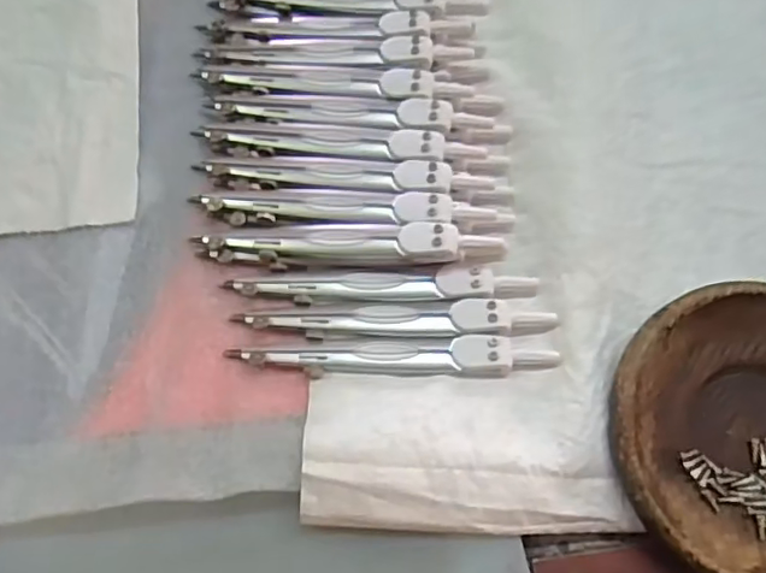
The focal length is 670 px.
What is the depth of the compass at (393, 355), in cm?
26.8
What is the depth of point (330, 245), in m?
0.27
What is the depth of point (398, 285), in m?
0.28
